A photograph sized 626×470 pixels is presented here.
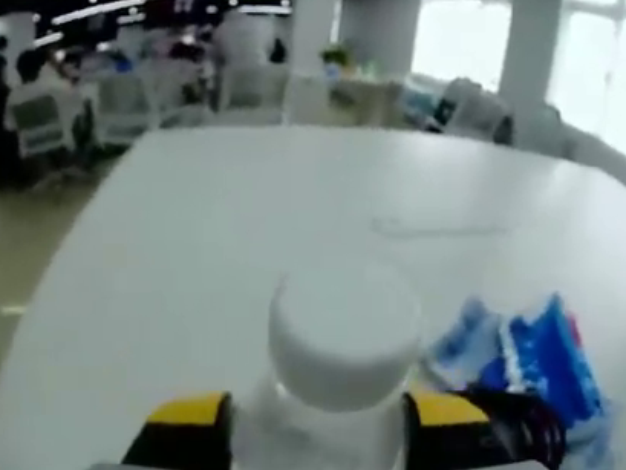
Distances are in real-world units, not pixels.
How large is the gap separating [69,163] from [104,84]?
2.670 feet

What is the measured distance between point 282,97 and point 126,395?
6.882ft

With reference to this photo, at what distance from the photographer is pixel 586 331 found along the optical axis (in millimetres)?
288

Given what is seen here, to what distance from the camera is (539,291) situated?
1.155 ft

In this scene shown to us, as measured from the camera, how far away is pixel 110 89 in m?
1.883

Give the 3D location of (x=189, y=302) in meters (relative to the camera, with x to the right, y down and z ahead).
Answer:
(-0.120, 0.064, 0.295)

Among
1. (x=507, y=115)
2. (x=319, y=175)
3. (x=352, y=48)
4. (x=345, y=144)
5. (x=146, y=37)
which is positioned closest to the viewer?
(x=319, y=175)

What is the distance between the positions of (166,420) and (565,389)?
268 millimetres

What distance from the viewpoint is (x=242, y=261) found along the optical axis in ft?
1.173

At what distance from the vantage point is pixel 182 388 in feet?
0.704

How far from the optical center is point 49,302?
0.856 feet

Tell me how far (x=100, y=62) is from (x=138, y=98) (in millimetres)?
1279

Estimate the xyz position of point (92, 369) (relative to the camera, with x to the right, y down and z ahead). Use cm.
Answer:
(-18.6, 10.9, 21.0)

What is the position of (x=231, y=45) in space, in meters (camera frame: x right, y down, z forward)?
(-0.592, -1.417, 2.069)

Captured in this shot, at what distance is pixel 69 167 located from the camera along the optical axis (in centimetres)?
222.2

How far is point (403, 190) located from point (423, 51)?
4.344 meters

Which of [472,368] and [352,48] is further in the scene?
[352,48]

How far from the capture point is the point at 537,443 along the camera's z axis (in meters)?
0.152

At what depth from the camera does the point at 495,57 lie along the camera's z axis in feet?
8.882

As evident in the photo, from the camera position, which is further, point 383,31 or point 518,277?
point 383,31

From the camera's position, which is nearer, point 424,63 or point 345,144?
point 345,144

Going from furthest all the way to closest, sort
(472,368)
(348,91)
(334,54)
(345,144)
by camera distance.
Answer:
(348,91)
(334,54)
(345,144)
(472,368)

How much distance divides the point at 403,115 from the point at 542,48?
1580mm
